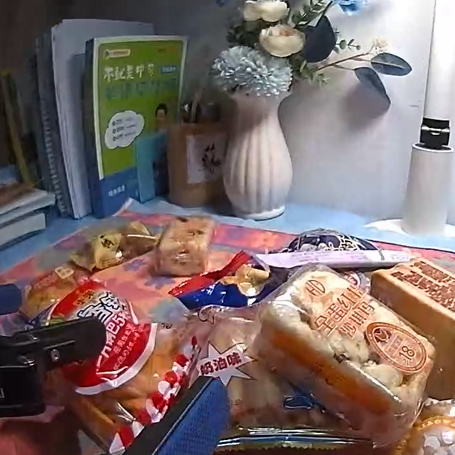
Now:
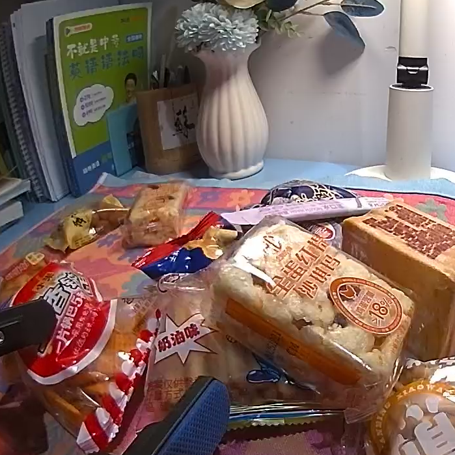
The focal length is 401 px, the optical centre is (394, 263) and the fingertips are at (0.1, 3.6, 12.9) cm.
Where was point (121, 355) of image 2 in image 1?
[157, 375]
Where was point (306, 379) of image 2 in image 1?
[337, 408]
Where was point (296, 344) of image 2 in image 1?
[336, 375]
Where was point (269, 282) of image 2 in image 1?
[314, 320]
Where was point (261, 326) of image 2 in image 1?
[305, 358]
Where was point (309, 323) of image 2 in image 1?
[348, 359]
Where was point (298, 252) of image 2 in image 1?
[339, 297]
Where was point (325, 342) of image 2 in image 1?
[361, 376]
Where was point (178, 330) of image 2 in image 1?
[221, 357]
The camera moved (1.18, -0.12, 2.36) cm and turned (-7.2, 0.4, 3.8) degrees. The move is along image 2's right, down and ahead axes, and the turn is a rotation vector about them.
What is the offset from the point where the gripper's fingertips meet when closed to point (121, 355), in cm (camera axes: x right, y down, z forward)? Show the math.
Match in image 1: (157, 375)
Lens distortion: too large to triangulate
Estimated depth ~ 15.5 cm
Right of the camera ~ -13.0 cm
Down from the camera ~ 4.4 cm
From the fingertips = (right, down, depth) - fingertips = (-13.0, 4.4, 15.5) - (0.1, 3.6, 12.9) = (-13.1, 0.8, 2.6) cm
Between the fingers? no
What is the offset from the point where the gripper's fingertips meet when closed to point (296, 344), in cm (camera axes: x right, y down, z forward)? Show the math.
Match in image 1: (336, 375)
Lens distortion: small
With the camera's turn undone = (336, 375) rotated by (7.2, -0.4, -3.8) degrees = (340, 326)
Disparity in x = 340 - 296 = 44 px
Pixels from centre = 340 - 394 = -54 px
Depth = (focal length * move right - pixels from centre * move ahead) / disparity = (401 * 1.18 - (-54) * 2.36) / 44 = (473.18 - (-127.44)) / 44 = 600.62 / 44 = 13.7 cm
Right of the camera = (x - centre x) * depth / focal length = (296 - 394) * 13.7 / 401 = -3.3 cm
Down from the camera = (y - centre y) * depth / focal length = (344 - 263) * 13.7 / 401 = 2.8 cm
From the fingertips = (right, down, depth) - fingertips = (-3.3, 2.8, 13.7) - (0.1, 3.6, 12.9) = (-3.4, -0.8, 0.8) cm
Between the fingers? maybe
